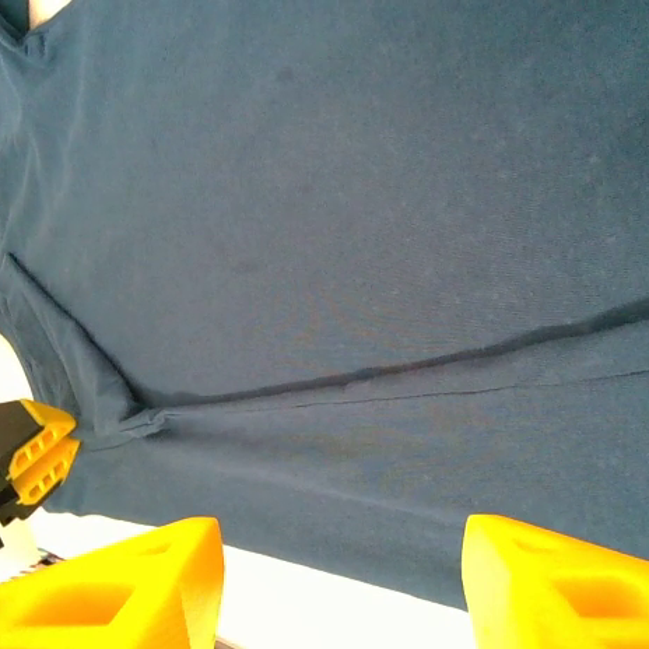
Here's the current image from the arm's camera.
Getting the TCP in line with the shirt at pixel (381,238) takes 1.6 cm right and 1.4 cm up.
The forward offset of the shirt at pixel (381,238) from the gripper's fingertips along the tool axis is 13.6 cm.
